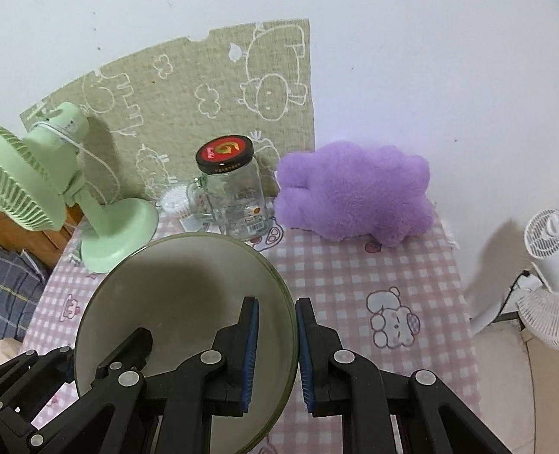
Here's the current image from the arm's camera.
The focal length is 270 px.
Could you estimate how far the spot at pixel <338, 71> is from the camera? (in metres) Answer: ~0.299 m
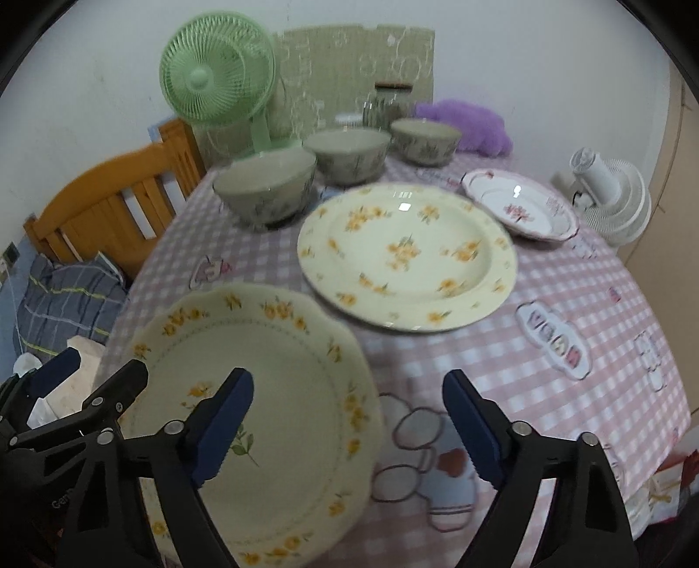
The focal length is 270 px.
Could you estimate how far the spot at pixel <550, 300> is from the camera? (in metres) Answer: ~0.220 m
